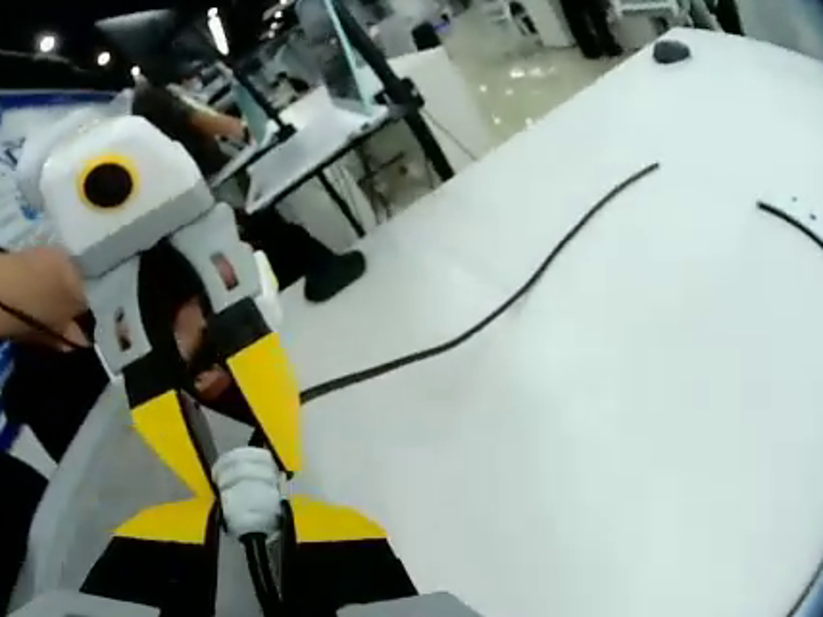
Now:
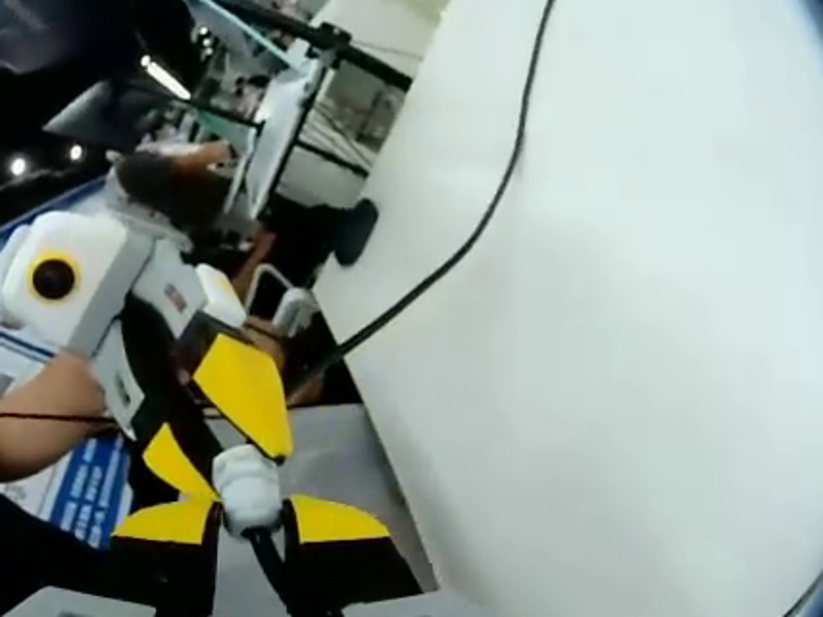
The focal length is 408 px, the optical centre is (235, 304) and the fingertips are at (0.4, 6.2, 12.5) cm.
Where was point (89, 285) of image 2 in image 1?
[136, 209]
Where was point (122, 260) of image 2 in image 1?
[180, 202]
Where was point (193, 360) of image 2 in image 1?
[232, 345]
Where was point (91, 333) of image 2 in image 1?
[108, 255]
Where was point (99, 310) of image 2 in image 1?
[128, 237]
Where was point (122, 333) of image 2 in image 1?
[138, 272]
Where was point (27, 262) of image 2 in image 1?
[89, 155]
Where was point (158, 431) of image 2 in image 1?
[157, 397]
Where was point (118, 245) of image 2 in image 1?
[185, 186]
